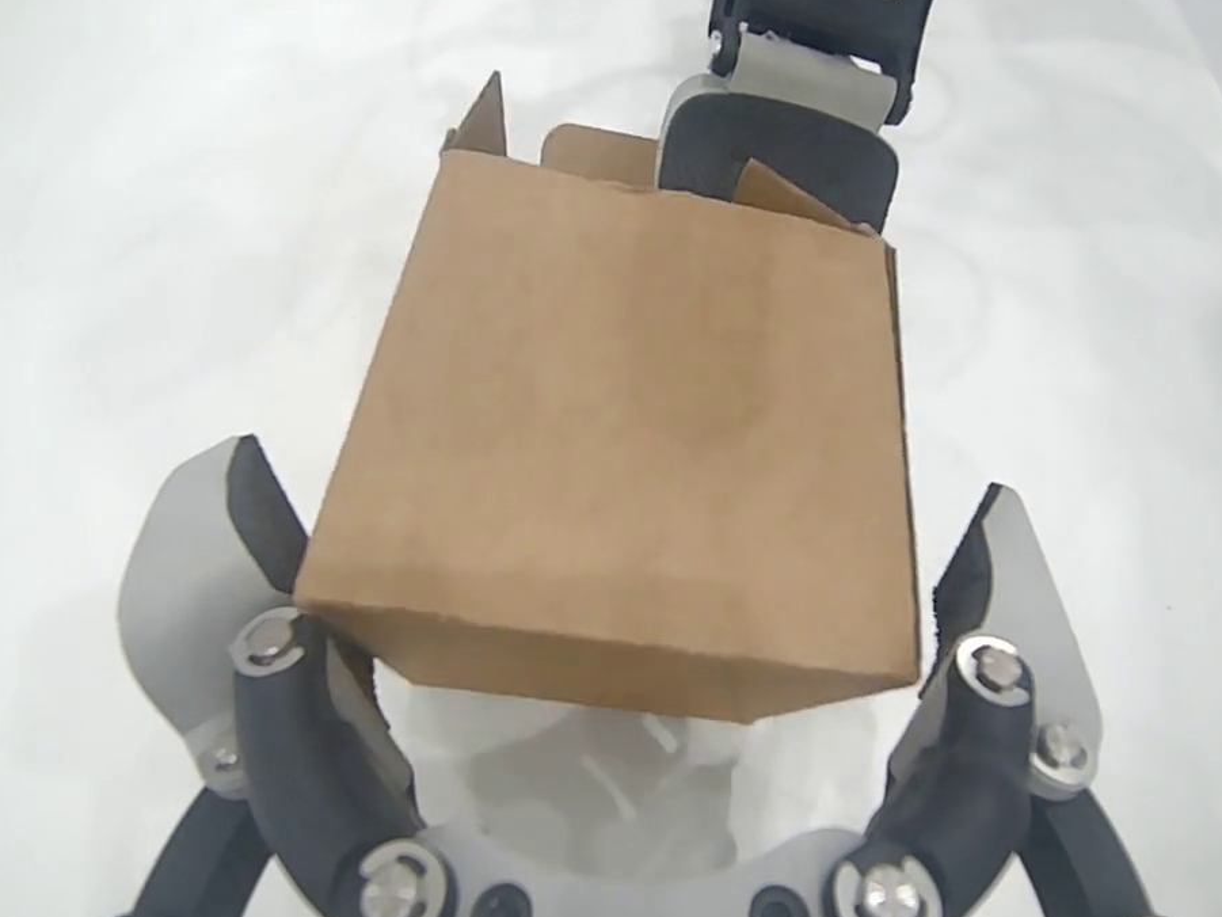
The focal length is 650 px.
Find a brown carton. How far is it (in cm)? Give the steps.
Location: (617, 471)
Opposite edges: (376, 352), (910, 531)
Size in pixels = sqrt((910 - 376)^2 + (531 - 352)^2) = 563 px
Real size ≈ 8.0 cm
Distance from the camera = focal length * real size / size in pixels = 650 * 8.0 / 563 = 9.2 cm
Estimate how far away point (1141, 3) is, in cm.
36.8
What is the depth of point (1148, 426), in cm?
22.0
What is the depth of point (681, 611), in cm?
7.9
